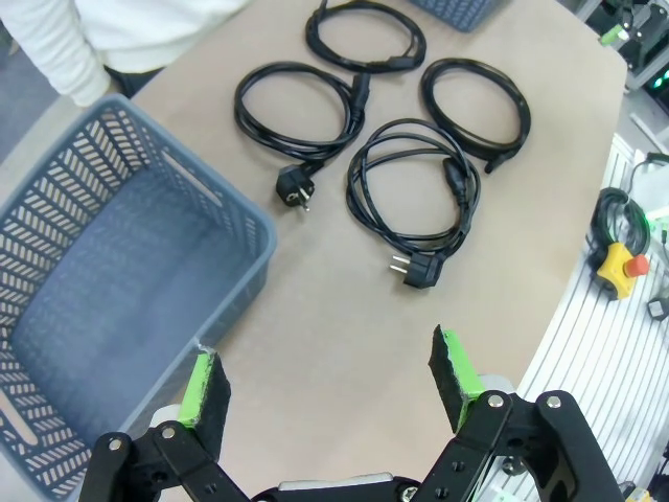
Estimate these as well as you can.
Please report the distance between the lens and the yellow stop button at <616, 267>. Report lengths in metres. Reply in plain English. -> In this image, the depth of the yellow stop button at <616, 267> is roughly 0.553 metres.
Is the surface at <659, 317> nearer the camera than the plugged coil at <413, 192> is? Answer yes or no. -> No.
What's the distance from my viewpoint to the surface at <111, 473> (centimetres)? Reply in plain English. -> The surface at <111, 473> has a depth from the camera of 7.2 centimetres.
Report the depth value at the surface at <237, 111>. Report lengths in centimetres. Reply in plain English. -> The range from the camera to the surface at <237, 111> is 42.0 centimetres.
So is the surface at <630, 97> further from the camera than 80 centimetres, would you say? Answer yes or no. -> Yes.
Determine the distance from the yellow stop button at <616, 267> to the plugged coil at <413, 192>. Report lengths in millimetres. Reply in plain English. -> The 3D distance between the yellow stop button at <616, 267> and the plugged coil at <413, 192> comes to 441 millimetres.
